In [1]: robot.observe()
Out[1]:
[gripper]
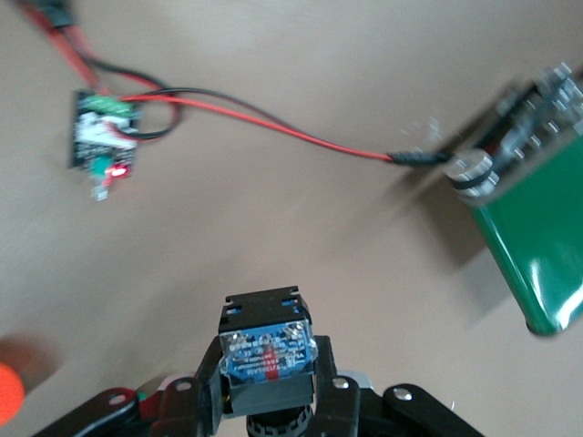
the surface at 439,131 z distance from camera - 28.1 centimeters.
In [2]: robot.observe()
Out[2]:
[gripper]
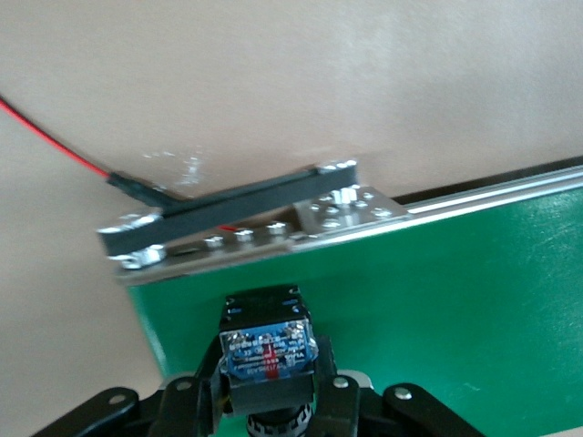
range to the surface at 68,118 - 19.2 centimeters.
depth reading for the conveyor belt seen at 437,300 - 16.9 centimeters.
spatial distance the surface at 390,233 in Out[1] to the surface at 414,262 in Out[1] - 4.1 centimeters.
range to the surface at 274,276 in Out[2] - 15.7 centimeters.
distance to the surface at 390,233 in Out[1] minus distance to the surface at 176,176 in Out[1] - 5.8 centimeters.
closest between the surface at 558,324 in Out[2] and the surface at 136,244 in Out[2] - The surface at 136,244 in Out[2].
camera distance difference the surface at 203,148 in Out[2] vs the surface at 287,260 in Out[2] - 5.0 centimeters.
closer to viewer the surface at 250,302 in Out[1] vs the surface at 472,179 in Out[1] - The surface at 250,302 in Out[1].
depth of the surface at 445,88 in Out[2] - 20.9 centimeters.
